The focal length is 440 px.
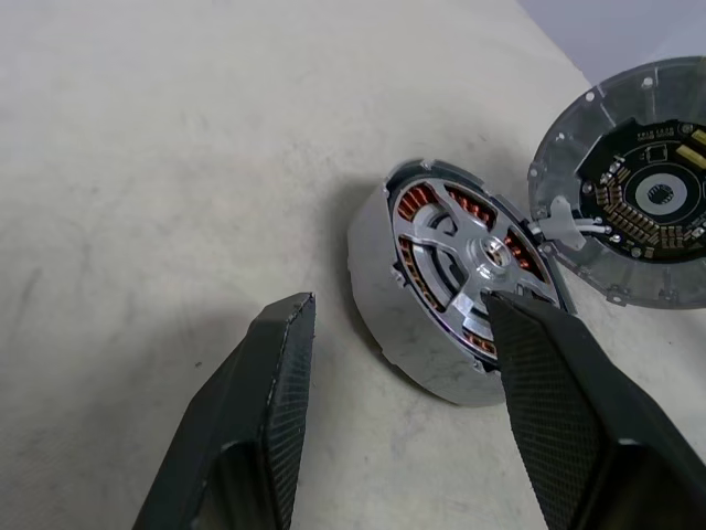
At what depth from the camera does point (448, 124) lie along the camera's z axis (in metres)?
0.26

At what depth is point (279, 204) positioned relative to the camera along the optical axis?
160mm

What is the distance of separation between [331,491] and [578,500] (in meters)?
0.07

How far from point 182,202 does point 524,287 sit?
13.0 cm

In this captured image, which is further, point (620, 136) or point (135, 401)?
point (620, 136)

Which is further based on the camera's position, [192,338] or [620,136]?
[620,136]

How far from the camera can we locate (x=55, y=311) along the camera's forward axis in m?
0.10

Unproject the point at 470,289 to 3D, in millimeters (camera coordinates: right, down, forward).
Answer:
(41, 8, 154)

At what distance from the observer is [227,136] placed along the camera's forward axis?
6.45 inches

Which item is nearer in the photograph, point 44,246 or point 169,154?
point 44,246

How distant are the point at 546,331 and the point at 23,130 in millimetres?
145

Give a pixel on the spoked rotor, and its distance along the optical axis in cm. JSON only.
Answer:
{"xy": [478, 251], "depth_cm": 17.0}

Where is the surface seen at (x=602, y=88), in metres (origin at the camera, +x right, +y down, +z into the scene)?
(0.102, -0.073, 0.176)

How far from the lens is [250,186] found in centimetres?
15.8

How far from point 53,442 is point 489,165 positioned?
0.806ft

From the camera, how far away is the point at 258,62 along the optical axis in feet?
0.65

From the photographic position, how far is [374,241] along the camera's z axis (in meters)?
0.15

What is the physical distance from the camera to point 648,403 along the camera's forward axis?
0.205 feet
